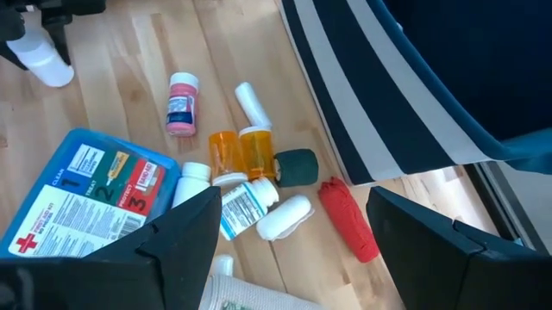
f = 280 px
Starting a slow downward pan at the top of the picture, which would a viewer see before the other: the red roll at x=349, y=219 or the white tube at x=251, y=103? The white tube.
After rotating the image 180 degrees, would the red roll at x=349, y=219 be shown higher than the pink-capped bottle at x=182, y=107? Yes.
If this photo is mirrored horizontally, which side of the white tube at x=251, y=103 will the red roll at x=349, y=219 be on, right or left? Left.
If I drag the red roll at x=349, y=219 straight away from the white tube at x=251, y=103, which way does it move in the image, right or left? Right.
